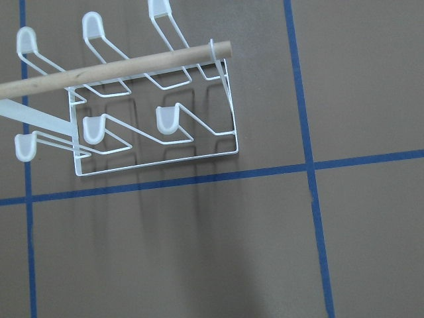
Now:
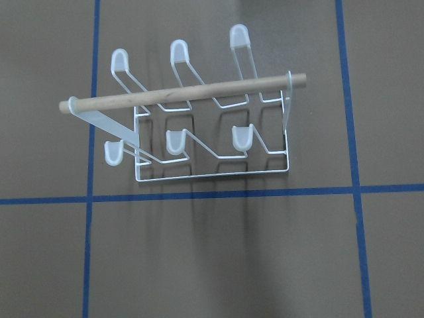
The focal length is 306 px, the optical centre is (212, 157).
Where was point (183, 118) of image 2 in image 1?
[124, 104]
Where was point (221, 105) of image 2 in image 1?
[163, 86]
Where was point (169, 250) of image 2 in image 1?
[118, 246]
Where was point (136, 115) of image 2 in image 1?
[71, 104]
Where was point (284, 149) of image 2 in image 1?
[232, 129]
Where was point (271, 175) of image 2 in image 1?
[221, 158]
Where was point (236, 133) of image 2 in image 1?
[161, 114]
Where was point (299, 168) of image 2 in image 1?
[250, 148]
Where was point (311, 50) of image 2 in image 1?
[255, 20]
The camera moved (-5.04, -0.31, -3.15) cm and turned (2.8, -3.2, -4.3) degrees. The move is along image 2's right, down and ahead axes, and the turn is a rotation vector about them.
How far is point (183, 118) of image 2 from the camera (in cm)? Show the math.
Same point in image 1: (124, 104)
Lens distortion: small
Without the rotation = (124, 104) rotated by (-2.8, 3.2, 4.3) degrees = (146, 114)
Shift in x = 146 − 183 = -37 px
Pixels from centre = 146 − 212 = -66 px
Depth = (focal length × move right − pixels from centre × move ahead) / shift = (306 × (-5.04) − (-66) × (-3.15)) / (-37) = (-1542.24 − 207.9) / (-37) = -1750.14 / (-37) = 47.3 cm
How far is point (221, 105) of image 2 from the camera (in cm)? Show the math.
Same point in image 1: (163, 86)
Lens distortion: small
Without the rotation = (163, 86) rotated by (-2.8, 3.2, 4.3) degrees = (186, 99)
Shift in x = 186 − 221 = -35 px
Pixels from centre = 186 − 212 = -26 px
Depth = (focal length × move right − pixels from centre × move ahead) / shift = (306 × (-5.04) − (-26) × (-3.15)) / (-35) = (-1542.24 − 81.9) / (-35) = -1624.14 / (-35) = 46.4 cm
